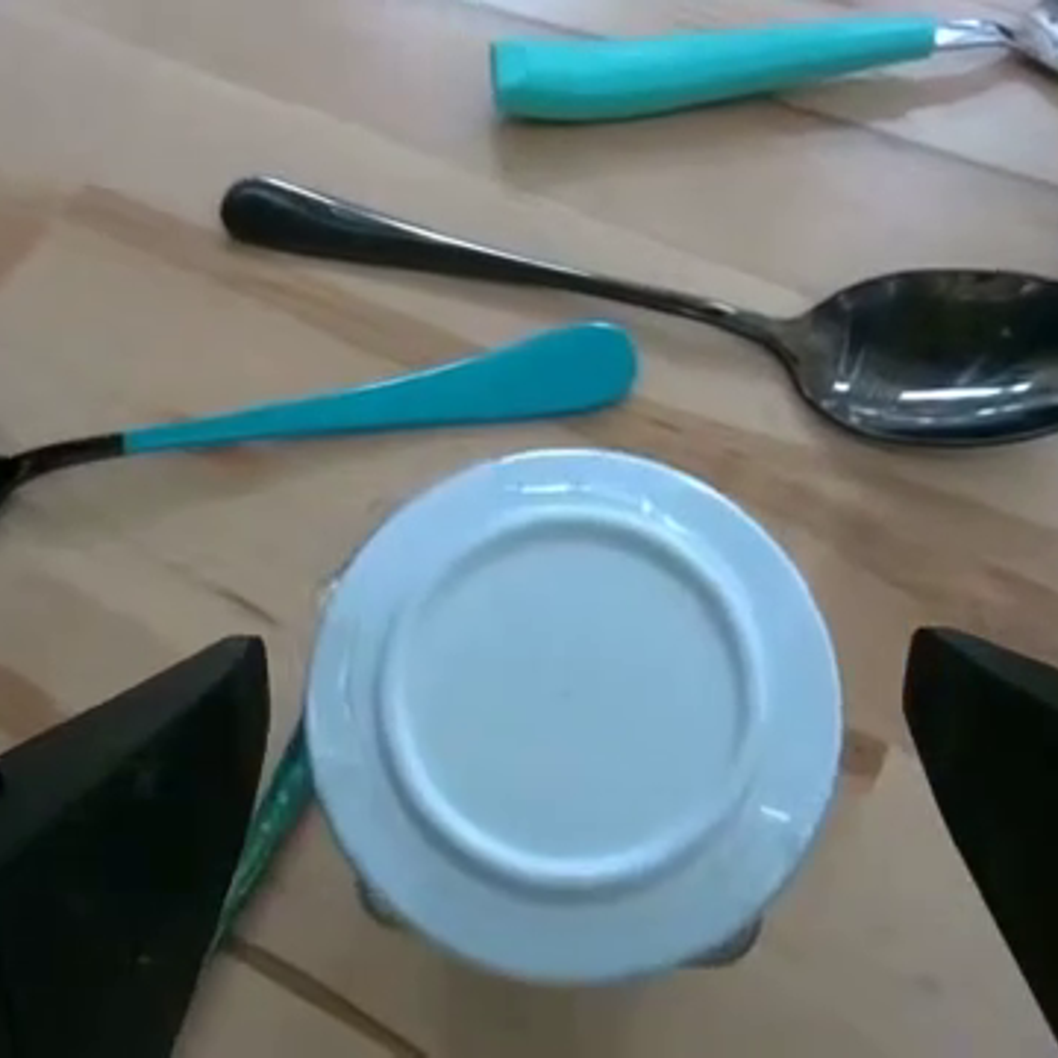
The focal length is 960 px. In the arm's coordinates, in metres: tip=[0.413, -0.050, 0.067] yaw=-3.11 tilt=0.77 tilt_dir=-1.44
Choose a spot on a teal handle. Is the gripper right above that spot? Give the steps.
Teal handle: at (504, 377)
Going straight down, the gripper lands at: (614, 687)
Error right in the picture ~ -0.021 m
Error up in the picture ~ 0.087 m
Picture right, in the arm's axes = (cos(yaw), sin(yaw)) = (cos(-3.11), sin(-3.11)) = (-1.000, -0.032)
Picture up, in the arm's axes = (-sin(yaw), cos(yaw)) = (0.032, -1.000)
Move = error right * picture right + error up * picture up = -0.021 * (-1.000, -0.032) + 0.087 * (0.032, -1.000) = (0.024, -0.086) m
Goal = tip + move = (0.413, -0.050) + (0.024, -0.086) = (0.437, -0.136) m
Distance to move = sqrt(0.024**2 + (-0.086)**2) = 0.089 m
Lined up (within 0.02 m)? 0.089 >= 0.02, so no
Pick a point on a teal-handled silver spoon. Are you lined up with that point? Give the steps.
Teal-handled silver spoon: at (821, 54)
Going straight down, the gripper lands at: (614, 687)
Error right in the picture ~ 0.056 m
Error up in the picture ~ 0.170 m
Picture right, in the arm's axes = (cos(yaw), sin(yaw)) = (cos(-3.11), sin(-3.11)) = (-1.000, -0.032)
Picture up, in the arm's axes = (-sin(yaw), cos(yaw)) = (0.032, -1.000)
Move = error right * picture right + error up * picture up = 0.056 * (-1.000, -0.032) + 0.170 * (0.032, -1.000) = (-0.051, -0.172) m
Goal = tip + move = (0.413, -0.050) + (-0.051, -0.172) = (0.362, -0.222) m
Distance to move = sqrt((-0.051)**2 + (-0.172)**2) = 0.179 m
Lined up (within 0.02 m)? 0.179 >= 0.02, so no
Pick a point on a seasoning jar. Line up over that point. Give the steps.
Seasoning jar: at (571, 706)
Going straight down, the gripper lands at: (614, 687)
Error right in the picture ~ -0.003 m
Error up in the picture ~ -0.009 m
Picture right, in the arm's axes = (cos(yaw), sin(yaw)) = (cos(-3.11), sin(-3.11)) = (-1.000, -0.032)
Picture up, in the arm's axes = (-sin(yaw), cos(yaw)) = (0.032, -1.000)
Move = error right * picture right + error up * picture up = -0.003 * (-1.000, -0.032) + (-0.009) * (0.032, -1.000) = (0.003, 0.009) m
Goal = tip + move = (0.413, -0.050) + (0.003, 0.009) = (0.416, -0.041) m
Distance to move = sqrt(0.003**2 + 0.009**2) = 0.009 m
Lined up already (within 0.02 m)? 0.009 < 0.02, so yes
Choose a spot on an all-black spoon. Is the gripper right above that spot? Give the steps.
All-black spoon: at (968, 357)
Going straight down, the gripper lands at: (614, 687)
Error right in the picture ~ 0.070 m
Error up in the picture ~ 0.076 m
Picture right, in the arm's axes = (cos(yaw), sin(yaw)) = (cos(-3.11), sin(-3.11)) = (-1.000, -0.032)
Picture up, in the arm's axes = (-sin(yaw), cos(yaw)) = (0.032, -1.000)
Move = error right * picture right + error up * picture up = 0.070 * (-1.000, -0.032) + 0.076 * (0.032, -1.000) = (-0.068, -0.078) m
Goal = tip + move = (0.413, -0.050) + (-0.068, -0.078) = (0.345, -0.128) m
Distance to move = sqrt((-0.068)**2 + (-0.078)**2) = 0.103 m
Lined up (within 0.02 m)? 0.103 >= 0.02, so no
